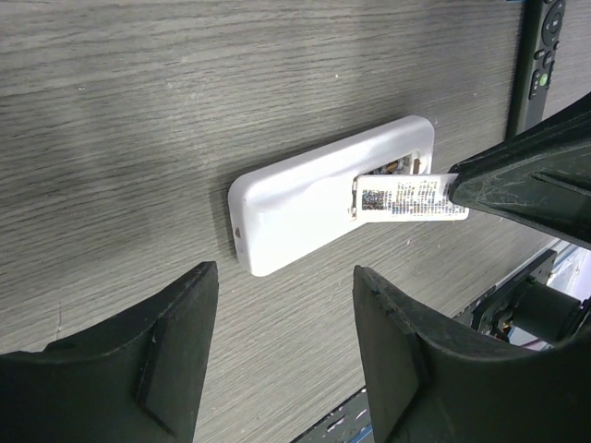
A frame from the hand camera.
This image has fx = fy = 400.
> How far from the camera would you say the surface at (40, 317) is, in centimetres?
14 centimetres
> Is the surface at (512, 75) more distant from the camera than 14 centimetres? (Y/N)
Y
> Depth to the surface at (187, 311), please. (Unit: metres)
0.10 metres
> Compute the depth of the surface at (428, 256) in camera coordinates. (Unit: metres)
0.32 metres
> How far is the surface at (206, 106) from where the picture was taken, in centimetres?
15 centimetres
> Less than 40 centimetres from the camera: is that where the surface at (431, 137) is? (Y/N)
Y
